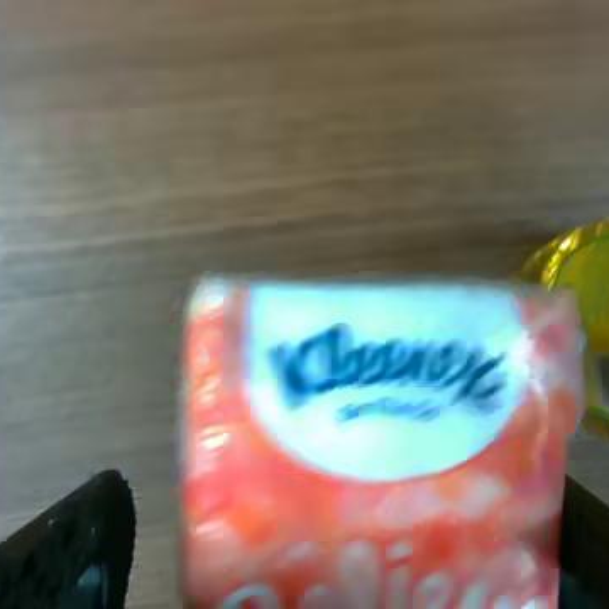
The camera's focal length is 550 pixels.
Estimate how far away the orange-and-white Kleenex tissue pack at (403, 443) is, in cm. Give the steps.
Actual size: about 5.7 cm
Edge pixels: (183, 443), (565, 443)
Size in pixels = 565 - 183 = 382 px
Distance = focal length * actual size / size in pixels = 550 * 5.7 / 382 = 8.2 cm
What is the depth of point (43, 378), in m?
0.171
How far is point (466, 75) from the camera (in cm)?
18.0
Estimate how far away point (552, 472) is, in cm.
8.1
